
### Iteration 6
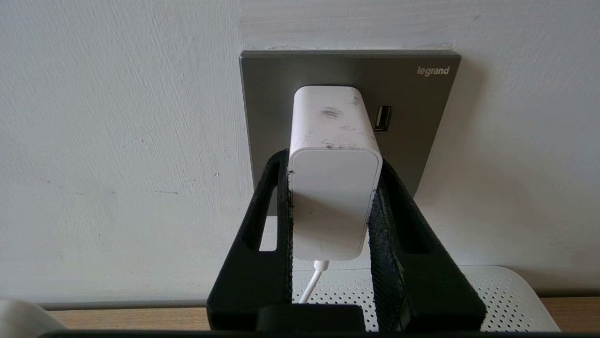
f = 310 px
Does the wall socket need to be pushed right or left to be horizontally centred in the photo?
left

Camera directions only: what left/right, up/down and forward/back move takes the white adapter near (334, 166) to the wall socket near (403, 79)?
31 mm right / 35 mm up / 28 mm forward


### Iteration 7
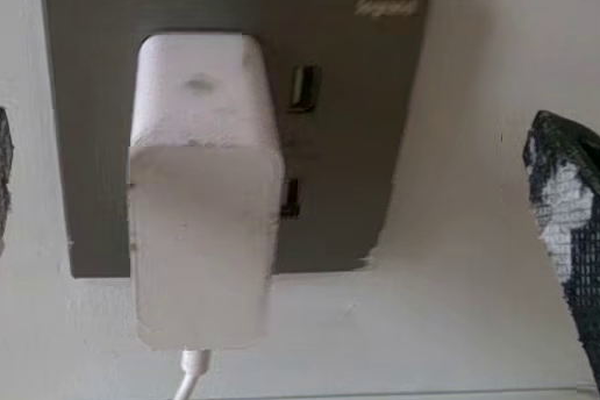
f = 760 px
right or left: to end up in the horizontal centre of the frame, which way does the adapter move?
right

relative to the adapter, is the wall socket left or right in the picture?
right

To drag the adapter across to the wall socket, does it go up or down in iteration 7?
up

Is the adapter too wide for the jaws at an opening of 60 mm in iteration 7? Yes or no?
no

